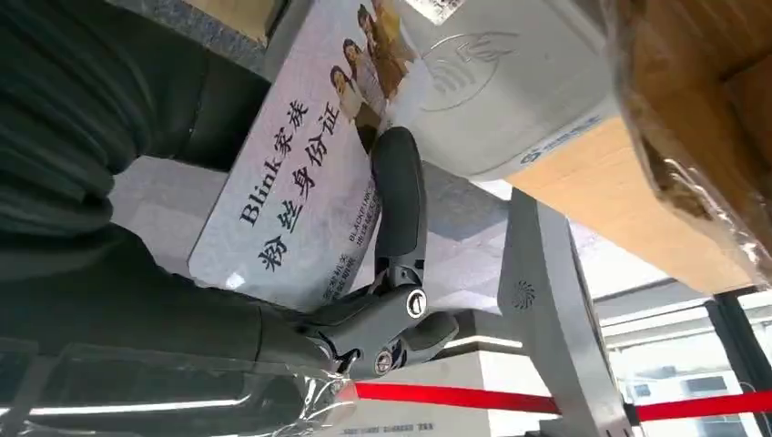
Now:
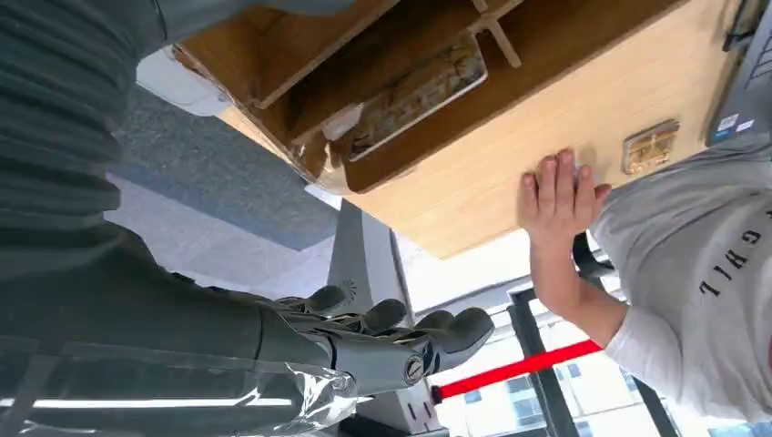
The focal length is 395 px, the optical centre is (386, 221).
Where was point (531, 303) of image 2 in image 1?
[740, 299]
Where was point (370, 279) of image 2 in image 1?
[551, 280]
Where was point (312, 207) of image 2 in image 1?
[474, 197]
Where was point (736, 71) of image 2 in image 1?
out of view
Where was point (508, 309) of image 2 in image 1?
[706, 304]
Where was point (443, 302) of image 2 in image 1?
[616, 293]
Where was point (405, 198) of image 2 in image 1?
[695, 235]
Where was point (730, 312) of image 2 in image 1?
out of view
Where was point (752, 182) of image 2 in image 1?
out of view
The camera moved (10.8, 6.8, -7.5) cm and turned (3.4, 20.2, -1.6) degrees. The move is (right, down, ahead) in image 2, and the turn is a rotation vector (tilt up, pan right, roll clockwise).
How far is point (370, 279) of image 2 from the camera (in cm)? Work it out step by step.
In image 1: (551, 280)
Lens distortion: small
Corrected for the turn = (551, 280) rotated by (-3.4, -20.2, 1.6) degrees = (402, 301)
Shift in x = 402 - 370 = 32 px
Pixels from centre = 402 - 386 = 16 px
Depth = (focal length × move right - pixels from centre × move ahead) / shift = (395 × 10.8 - 16 × (-7.5)) / 32 = (4266 - (-120)) / 32 = 4386 / 32 = 137.1 cm
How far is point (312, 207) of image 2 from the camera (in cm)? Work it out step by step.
In image 1: (474, 197)
Lens distortion: small
Corrected for the turn = (474, 197) rotated by (-3.4, -20.2, 1.6) degrees = (333, 221)
Shift in x = 333 - 312 = 21 px
Pixels from centre = 333 - 386 = -53 px
Depth = (focal length × move right - pixels from centre × move ahead) / shift = (395 × 10.8 - (-53) × (-7.5)) / 21 = (4266 - 397.5) / 21 = 3868.5 / 21 = 184.2 cm
